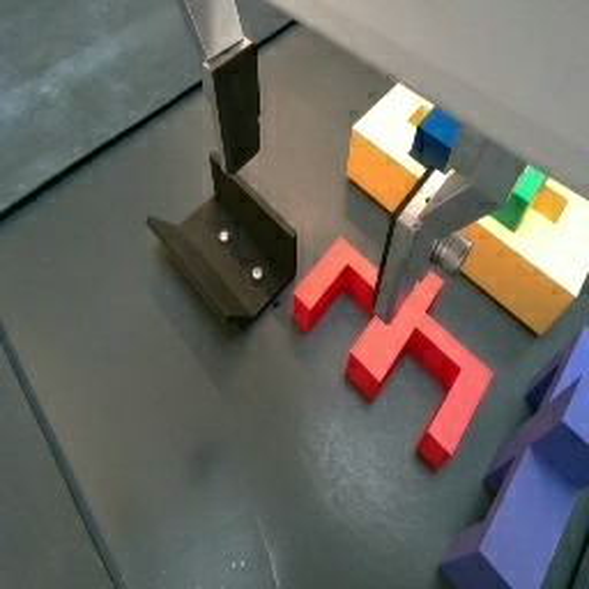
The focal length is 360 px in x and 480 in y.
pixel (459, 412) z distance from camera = 268 mm.
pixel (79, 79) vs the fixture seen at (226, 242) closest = The fixture seen at (226, 242).
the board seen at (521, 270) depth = 309 mm.
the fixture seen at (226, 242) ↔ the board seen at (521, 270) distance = 273 mm.
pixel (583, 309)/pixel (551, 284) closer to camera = Pixel (551, 284).
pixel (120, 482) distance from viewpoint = 275 mm.
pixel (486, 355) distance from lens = 322 mm.
